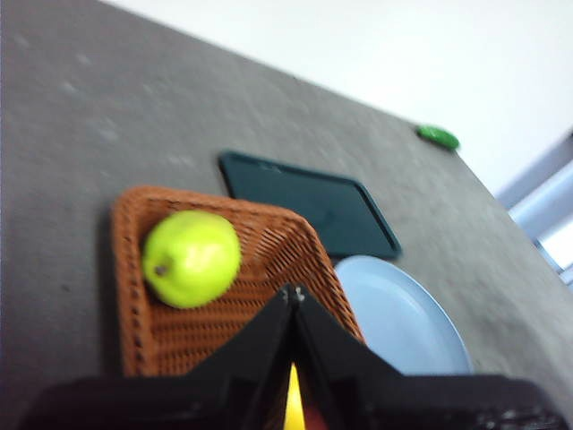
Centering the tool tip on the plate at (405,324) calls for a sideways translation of 14 cm right.
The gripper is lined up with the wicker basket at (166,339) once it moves 9 cm left and 12 cm down.
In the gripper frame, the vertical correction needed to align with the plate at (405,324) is 23 cm down.
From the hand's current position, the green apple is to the left.
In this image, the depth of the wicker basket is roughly 30 cm.
